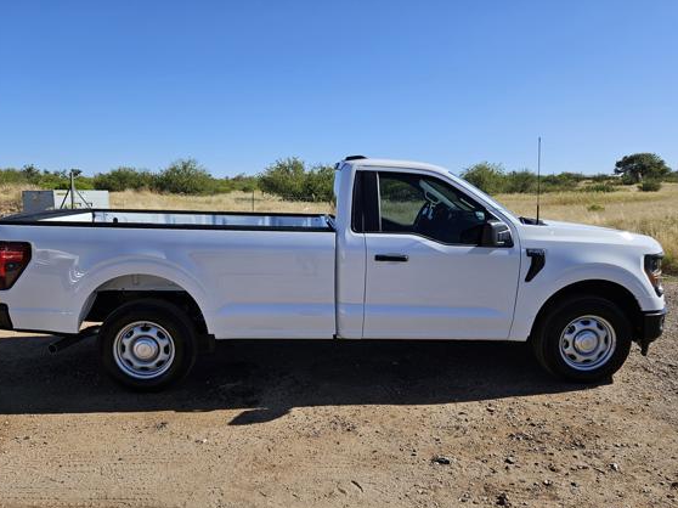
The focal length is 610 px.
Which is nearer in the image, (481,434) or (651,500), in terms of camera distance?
(651,500)

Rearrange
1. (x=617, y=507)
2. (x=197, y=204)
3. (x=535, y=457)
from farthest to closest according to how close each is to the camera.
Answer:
(x=197, y=204)
(x=535, y=457)
(x=617, y=507)

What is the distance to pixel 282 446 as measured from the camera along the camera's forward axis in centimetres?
420

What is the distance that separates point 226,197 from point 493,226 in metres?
43.7

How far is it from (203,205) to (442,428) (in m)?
31.4

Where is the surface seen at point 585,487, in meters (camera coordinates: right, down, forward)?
(1.51, 1.43, 3.69)

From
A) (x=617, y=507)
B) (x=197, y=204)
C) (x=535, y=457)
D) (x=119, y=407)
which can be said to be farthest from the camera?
(x=197, y=204)

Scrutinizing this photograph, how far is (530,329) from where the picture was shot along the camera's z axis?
5264 mm

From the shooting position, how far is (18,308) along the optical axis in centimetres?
494

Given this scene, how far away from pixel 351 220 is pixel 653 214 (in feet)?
62.5

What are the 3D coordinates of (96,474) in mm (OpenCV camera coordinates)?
(-1531, 1393, 3777)

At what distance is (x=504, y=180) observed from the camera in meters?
58.6

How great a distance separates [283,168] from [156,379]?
42342 mm

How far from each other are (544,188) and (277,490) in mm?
74131

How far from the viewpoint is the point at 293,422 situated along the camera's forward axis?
4.61 meters

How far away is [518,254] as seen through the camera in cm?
514

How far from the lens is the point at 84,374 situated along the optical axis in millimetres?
5606

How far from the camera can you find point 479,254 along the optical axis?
510 cm

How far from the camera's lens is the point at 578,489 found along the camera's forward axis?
3.68 meters

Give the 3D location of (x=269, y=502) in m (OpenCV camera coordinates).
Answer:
(-0.41, 1.44, 3.48)

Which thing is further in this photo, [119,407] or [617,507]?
[119,407]

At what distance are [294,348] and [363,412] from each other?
1787 millimetres

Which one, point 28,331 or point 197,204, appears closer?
point 28,331
